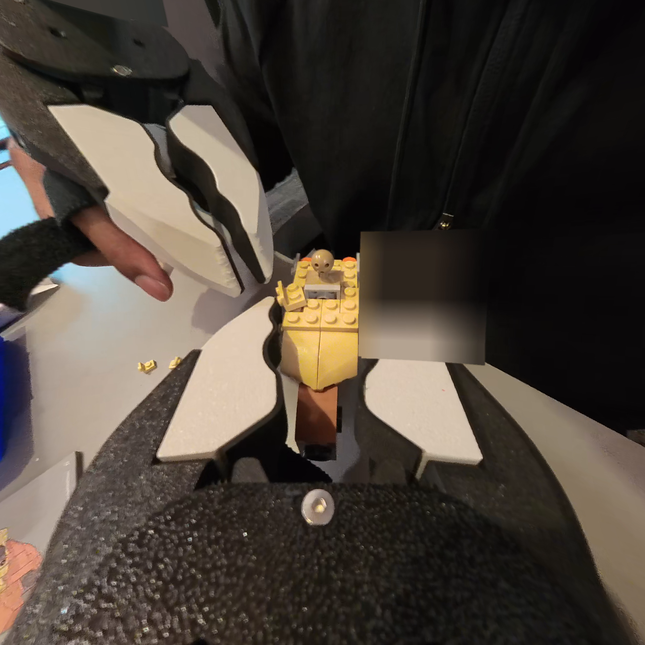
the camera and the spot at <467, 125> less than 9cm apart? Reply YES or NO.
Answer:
NO
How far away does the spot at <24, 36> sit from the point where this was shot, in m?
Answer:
about 0.100m
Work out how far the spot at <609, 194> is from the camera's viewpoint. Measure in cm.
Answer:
about 12.3cm
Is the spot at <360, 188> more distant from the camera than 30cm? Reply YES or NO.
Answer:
NO
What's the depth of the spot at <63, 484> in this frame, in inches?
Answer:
about 7.2in
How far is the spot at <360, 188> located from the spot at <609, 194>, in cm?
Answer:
about 16.1cm
